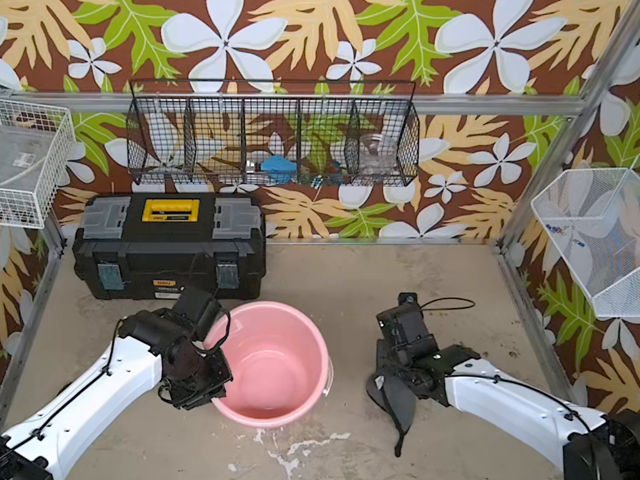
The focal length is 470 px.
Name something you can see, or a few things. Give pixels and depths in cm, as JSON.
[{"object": "black yellow toolbox", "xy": [131, 246], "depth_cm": 98.3}, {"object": "blue item in basket", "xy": [280, 169], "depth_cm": 96.2}, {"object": "black wire basket", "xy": [244, 129], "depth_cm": 98.8}]
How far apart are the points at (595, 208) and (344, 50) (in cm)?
59.6
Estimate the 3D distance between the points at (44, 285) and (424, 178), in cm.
98.0
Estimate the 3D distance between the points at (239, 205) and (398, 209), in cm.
42.4
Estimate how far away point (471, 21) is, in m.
0.839
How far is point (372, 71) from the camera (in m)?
0.915
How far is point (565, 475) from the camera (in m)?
0.463
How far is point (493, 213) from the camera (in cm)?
120.4
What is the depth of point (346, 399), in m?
0.952
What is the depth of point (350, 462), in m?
0.876
